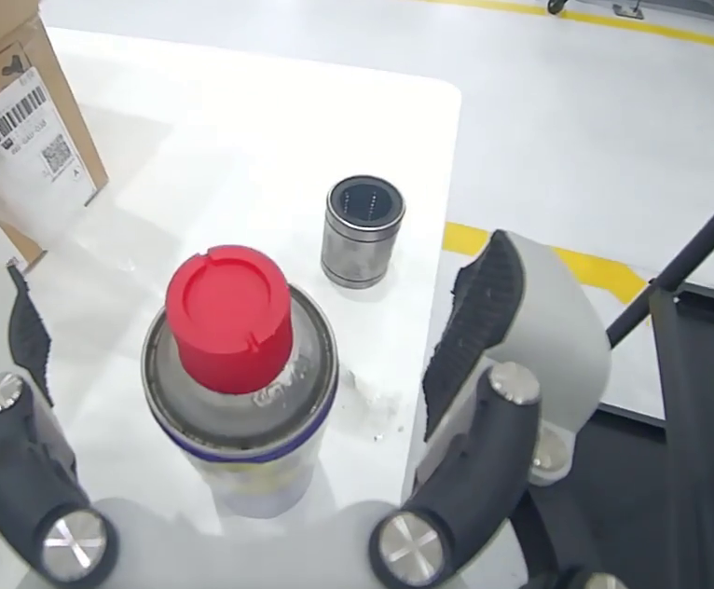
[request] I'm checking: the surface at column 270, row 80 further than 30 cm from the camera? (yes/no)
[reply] Yes.
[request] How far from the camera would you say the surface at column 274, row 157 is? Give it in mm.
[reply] 410 mm.
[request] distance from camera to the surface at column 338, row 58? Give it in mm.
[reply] 1703 mm.
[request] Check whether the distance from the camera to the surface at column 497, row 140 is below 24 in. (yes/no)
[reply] No.
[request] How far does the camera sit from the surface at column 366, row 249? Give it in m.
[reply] 0.300 m, roughly.
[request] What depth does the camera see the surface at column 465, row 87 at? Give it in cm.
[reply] 165.1 cm from the camera.
